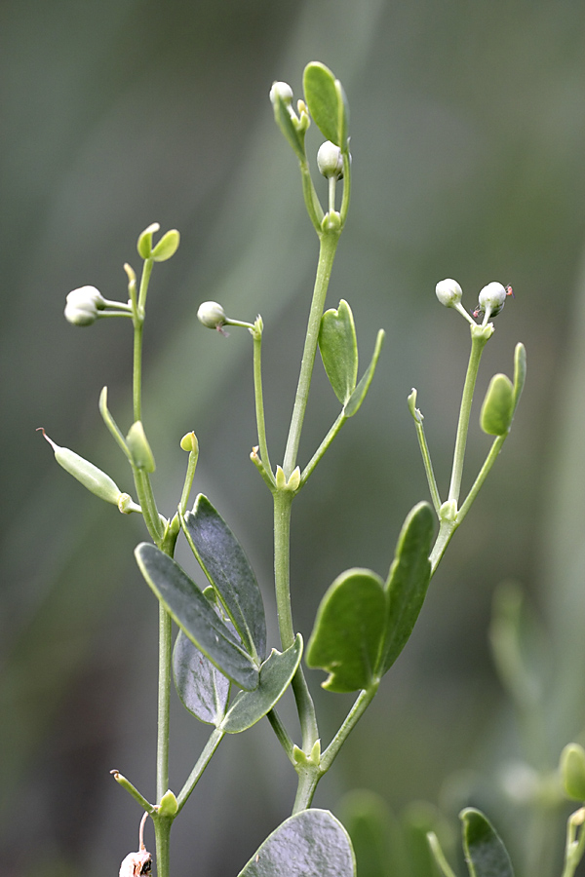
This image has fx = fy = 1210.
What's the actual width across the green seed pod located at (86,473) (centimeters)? Approx. 0.4 cm.
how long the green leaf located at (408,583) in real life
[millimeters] Approx. 29 mm.
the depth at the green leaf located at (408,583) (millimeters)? Approx. 200 mm.
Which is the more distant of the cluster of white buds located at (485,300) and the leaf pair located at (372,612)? The cluster of white buds.
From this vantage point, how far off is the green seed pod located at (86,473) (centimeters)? Approx. 22.2 cm.
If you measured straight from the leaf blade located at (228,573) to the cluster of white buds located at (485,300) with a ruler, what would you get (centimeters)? Approx. 7.1 cm.
